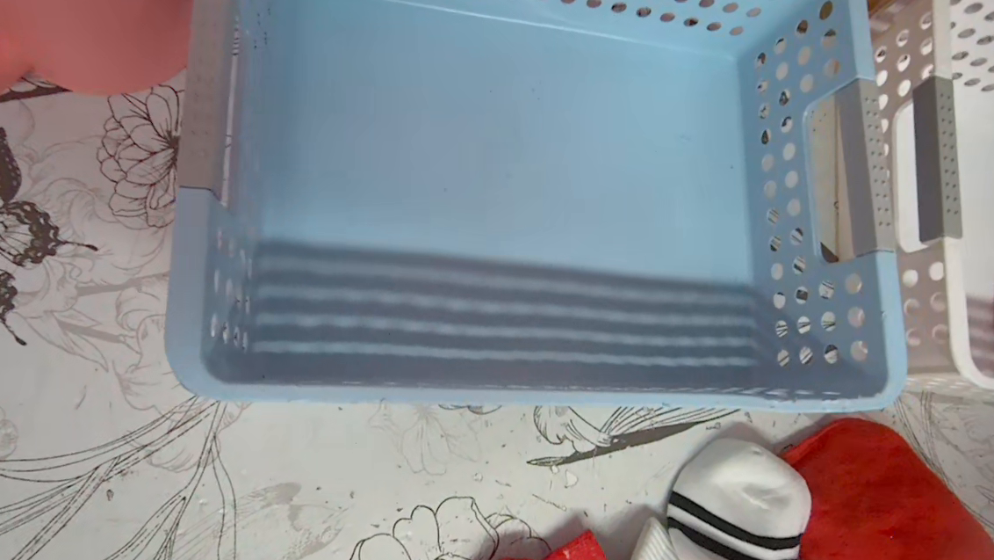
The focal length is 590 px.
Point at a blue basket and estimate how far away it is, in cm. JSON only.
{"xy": [528, 134], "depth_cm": 32.2}
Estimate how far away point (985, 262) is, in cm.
39.5
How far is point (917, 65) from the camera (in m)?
0.314
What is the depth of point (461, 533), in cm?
28.1
